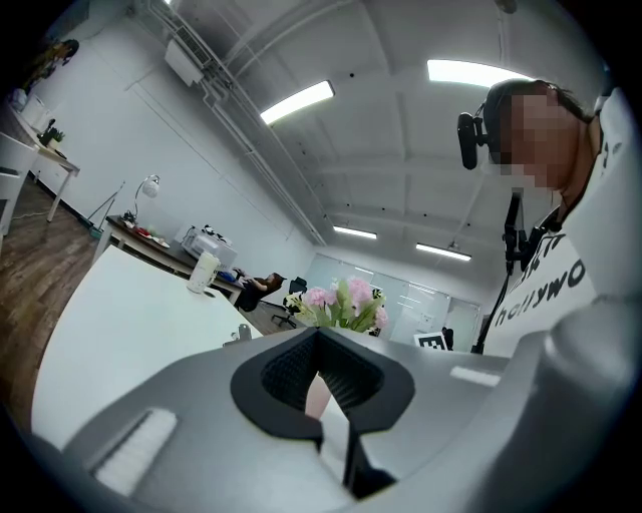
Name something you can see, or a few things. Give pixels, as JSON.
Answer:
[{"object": "flowers", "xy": [346, 304]}]

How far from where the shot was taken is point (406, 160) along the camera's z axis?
2313 millimetres

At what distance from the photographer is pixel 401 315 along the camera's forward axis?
138.94 inches

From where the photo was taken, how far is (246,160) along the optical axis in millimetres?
2833

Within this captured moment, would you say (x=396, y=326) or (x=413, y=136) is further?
(x=396, y=326)

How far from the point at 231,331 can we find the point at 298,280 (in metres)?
3.514

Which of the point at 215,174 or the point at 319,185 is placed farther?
the point at 319,185

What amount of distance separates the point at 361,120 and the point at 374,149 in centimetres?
61.6

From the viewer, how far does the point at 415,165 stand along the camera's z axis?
2.191 m

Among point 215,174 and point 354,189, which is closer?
point 215,174

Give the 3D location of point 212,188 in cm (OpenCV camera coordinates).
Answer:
(-207.5, -128.7, 243.8)

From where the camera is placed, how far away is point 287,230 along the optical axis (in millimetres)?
4380

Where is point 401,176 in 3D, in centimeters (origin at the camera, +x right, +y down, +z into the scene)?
(166.4, -158.8, 264.5)

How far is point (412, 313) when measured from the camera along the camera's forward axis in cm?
343.6

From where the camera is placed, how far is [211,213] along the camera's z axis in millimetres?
2552

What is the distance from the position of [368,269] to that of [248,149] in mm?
4322

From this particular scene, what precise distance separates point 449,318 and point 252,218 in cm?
546.6

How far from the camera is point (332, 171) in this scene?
3.237 m
